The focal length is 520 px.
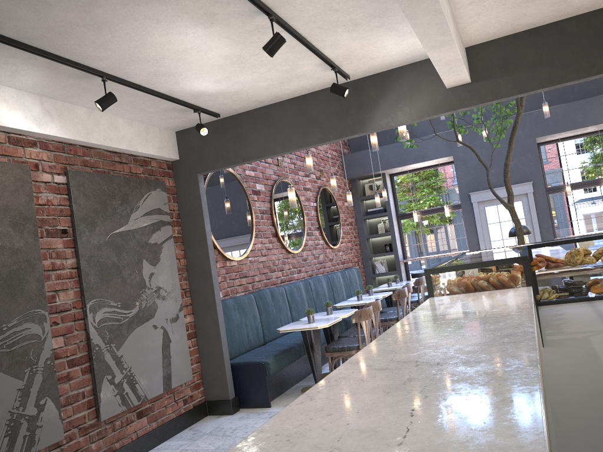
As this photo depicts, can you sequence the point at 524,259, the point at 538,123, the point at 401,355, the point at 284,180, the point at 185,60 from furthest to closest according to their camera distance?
the point at 538,123
the point at 284,180
the point at 185,60
the point at 524,259
the point at 401,355

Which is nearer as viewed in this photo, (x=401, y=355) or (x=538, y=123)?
(x=401, y=355)

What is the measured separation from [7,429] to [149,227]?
2.13m

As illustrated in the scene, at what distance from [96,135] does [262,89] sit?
1.49 meters

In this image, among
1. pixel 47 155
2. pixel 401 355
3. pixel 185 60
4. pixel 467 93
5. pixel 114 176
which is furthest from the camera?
pixel 114 176

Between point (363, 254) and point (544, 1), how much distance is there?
788cm

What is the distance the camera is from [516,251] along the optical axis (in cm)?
326

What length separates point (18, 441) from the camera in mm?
3458

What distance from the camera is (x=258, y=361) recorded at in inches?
214

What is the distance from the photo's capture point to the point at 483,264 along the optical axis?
2.64 metres

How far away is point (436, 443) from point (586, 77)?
162 inches

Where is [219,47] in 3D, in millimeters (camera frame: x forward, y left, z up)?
(3643, 569, 1282)

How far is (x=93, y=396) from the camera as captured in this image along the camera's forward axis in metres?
4.15

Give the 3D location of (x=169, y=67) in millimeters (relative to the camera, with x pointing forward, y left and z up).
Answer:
(3864, 974, 1207)

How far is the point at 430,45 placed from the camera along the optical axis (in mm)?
3394

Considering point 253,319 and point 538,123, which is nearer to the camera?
point 253,319

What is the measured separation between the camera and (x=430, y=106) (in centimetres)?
450

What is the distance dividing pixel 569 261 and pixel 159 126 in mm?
3920

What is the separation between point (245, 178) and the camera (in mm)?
7054

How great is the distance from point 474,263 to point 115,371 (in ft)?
10.2

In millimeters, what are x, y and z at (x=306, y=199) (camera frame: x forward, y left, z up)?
(8913, -85, 542)

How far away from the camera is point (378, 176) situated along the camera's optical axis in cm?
1146

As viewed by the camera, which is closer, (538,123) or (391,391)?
(391,391)
